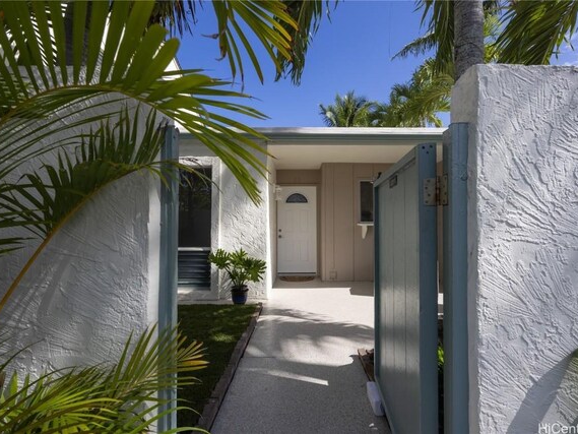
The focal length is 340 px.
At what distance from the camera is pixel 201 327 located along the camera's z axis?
4.44 m

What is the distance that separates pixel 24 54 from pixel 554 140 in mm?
1726

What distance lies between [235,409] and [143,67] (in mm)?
2563

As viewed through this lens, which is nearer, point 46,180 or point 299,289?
point 46,180

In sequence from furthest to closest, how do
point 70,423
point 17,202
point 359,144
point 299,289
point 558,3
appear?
point 299,289 > point 359,144 > point 558,3 > point 17,202 > point 70,423

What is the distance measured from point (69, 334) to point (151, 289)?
416mm

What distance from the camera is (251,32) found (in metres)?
1.42

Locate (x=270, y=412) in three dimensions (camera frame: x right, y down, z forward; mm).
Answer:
(-137, 1474, 2591)

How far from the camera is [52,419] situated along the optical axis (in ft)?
3.55

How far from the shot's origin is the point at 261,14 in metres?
1.34

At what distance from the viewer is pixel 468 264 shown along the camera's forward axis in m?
1.31

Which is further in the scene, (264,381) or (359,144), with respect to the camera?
(359,144)

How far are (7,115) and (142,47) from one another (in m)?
0.53

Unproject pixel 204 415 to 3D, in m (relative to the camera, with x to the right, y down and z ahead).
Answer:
(-0.59, 1.39, 2.42)

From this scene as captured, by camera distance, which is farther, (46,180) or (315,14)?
(315,14)

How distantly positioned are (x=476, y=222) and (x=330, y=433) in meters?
1.87

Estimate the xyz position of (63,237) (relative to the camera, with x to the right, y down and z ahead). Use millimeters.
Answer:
(-1010, 91, 1559)

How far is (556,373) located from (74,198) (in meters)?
2.03

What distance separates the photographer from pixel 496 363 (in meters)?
1.27

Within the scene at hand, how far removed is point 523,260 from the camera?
128 cm

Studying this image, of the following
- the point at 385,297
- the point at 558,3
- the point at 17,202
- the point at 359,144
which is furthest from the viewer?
the point at 359,144

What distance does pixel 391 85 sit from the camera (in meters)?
15.6

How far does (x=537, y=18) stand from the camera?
3149 mm
